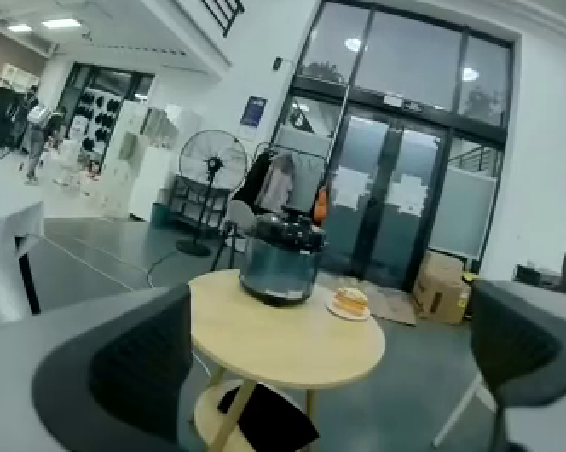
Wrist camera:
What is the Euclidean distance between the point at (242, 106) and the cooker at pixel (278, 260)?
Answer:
3.37 meters
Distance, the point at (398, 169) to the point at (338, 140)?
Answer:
0.98 meters
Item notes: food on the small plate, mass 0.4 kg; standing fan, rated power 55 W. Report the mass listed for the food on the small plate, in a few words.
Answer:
0.4 kg
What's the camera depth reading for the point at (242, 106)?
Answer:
3.53 meters
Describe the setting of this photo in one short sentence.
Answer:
It is a large indoor room with a grey floor and tall glass doors.
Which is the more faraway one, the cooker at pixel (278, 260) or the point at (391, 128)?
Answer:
the point at (391, 128)
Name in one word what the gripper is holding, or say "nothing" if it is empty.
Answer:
Nothing
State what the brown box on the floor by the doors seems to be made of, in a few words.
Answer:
Brown cardboard
